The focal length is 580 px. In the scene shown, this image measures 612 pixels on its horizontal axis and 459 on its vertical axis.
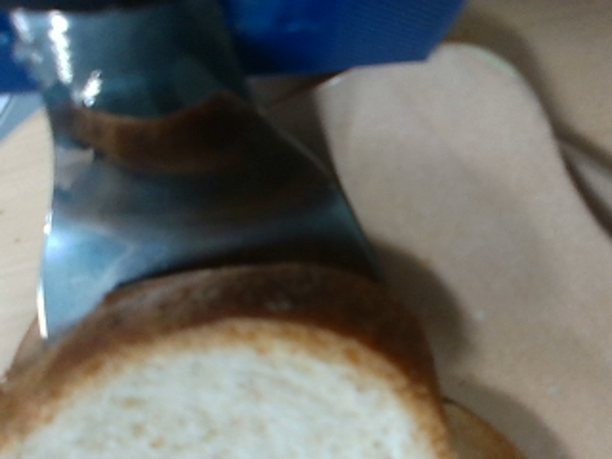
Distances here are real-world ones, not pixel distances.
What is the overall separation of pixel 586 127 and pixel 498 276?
29 mm

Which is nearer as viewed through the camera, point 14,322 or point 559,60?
point 559,60

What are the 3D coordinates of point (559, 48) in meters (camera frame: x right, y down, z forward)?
(0.036, -0.027, 0.088)

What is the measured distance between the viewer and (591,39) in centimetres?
8.7

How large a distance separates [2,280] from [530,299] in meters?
0.09

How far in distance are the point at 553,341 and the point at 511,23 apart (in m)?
0.05

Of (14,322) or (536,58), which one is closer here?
(536,58)

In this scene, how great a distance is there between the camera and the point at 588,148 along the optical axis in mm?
93

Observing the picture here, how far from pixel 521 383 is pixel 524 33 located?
0.05 m

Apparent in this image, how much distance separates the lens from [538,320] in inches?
3.26

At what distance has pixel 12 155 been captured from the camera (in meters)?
0.10

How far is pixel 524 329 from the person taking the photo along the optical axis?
83 millimetres

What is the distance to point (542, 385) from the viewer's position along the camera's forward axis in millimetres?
84

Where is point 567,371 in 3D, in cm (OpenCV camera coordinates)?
(3.6, 2.0, 8.3)

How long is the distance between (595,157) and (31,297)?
10.4 cm

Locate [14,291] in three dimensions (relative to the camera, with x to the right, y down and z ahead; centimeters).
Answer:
(-5.8, 1.2, 11.3)

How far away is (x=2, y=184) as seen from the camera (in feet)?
0.34

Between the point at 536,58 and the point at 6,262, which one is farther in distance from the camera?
the point at 6,262

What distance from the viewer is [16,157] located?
0.10m

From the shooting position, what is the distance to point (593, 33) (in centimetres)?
8.7
